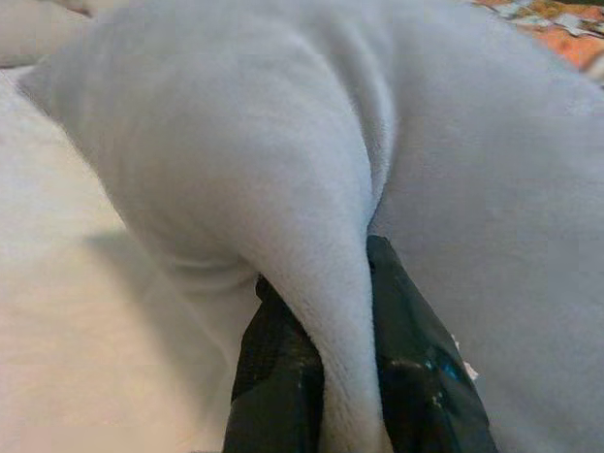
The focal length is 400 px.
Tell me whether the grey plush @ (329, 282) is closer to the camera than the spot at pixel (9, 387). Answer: yes
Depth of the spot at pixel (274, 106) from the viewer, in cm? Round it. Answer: ~8 centimetres
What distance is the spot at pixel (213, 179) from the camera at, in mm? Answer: ~74 millimetres
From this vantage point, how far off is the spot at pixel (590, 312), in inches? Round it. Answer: ~3 inches
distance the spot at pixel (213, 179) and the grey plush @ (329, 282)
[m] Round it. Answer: ~0.03 metres
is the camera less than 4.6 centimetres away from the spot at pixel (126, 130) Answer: no
